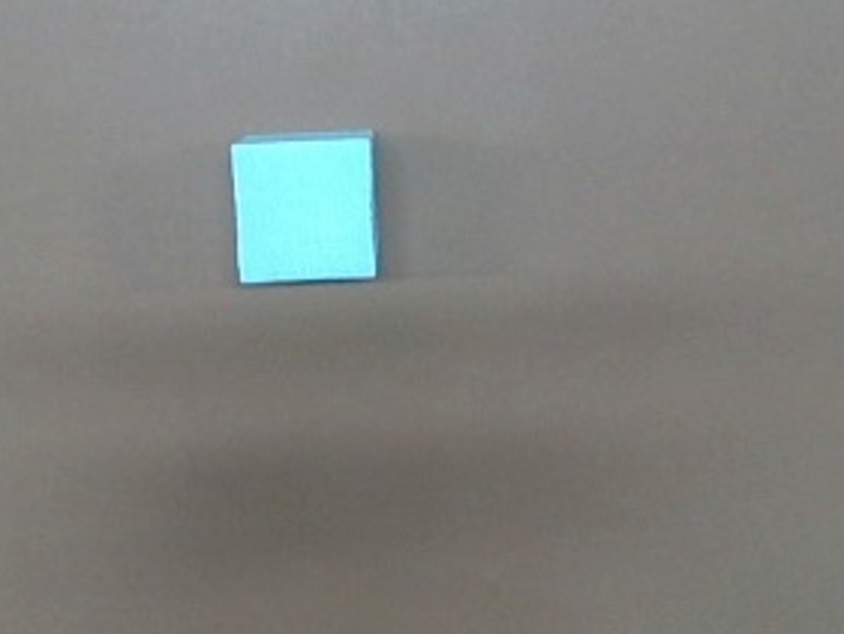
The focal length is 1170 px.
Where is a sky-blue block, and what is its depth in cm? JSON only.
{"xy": [304, 187], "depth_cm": 49.0}
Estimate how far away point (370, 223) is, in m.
0.492
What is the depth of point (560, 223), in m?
0.543
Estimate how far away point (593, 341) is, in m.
0.551
